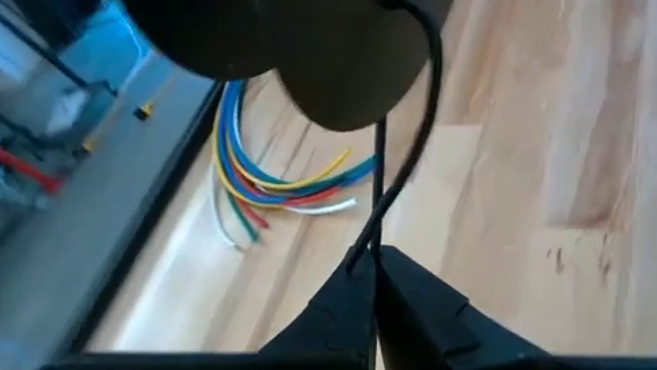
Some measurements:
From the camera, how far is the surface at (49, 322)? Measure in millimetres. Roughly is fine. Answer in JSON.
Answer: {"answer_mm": 1871}
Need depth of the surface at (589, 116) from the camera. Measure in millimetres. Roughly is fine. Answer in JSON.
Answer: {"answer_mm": 284}
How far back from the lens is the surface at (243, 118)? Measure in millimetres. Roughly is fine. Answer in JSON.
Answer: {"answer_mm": 475}
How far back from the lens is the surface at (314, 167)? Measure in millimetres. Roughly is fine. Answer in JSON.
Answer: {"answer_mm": 381}
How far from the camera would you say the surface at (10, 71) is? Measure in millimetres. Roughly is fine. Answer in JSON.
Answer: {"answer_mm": 3321}
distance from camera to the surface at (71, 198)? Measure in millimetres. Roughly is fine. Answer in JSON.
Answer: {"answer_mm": 2448}
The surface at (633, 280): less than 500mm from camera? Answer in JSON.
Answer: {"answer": true}
